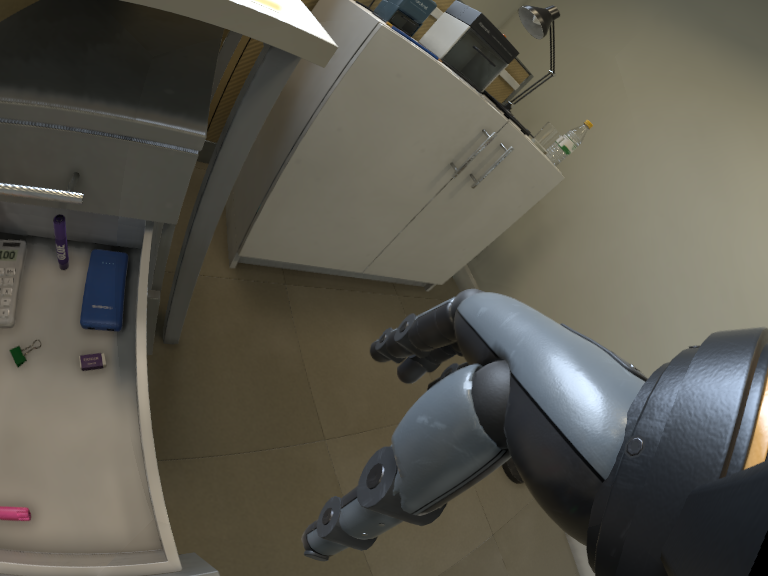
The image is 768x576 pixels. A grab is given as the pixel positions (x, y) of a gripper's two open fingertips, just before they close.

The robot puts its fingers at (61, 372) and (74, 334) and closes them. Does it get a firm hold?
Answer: No

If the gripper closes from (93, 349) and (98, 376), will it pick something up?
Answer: Yes

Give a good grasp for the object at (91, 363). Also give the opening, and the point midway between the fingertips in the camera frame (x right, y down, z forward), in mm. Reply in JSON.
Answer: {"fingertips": [[92, 349], [95, 377]], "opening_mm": 42, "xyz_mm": [-394, 102, 339]}

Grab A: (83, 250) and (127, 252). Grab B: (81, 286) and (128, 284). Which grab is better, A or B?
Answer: B

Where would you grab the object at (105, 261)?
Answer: [[79, 288], [130, 293]]

